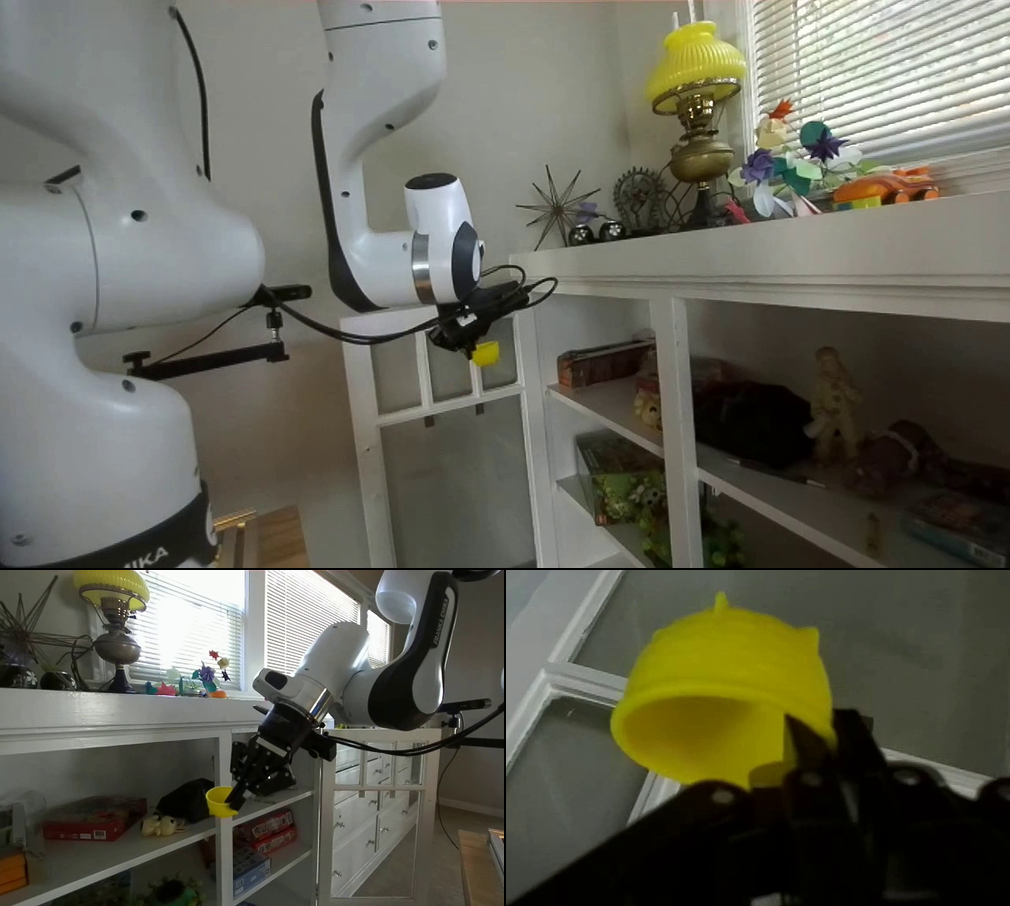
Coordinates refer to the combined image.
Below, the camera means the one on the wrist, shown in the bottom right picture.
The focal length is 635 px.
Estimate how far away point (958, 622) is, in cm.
65.7
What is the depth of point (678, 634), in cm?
15.3
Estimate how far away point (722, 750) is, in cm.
18.6
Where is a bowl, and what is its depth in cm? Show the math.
Position in the image: (728, 655)
Edge pixels: (634, 663), (835, 739)
Span in pixels = √((835 - 634)² + (739 - 663)²) = 215 px
Real span ≈ 5.2 cm
Distance from the camera = focal length × real span / span in pixels = 635 × 5.2 / 215 = 15.4 cm
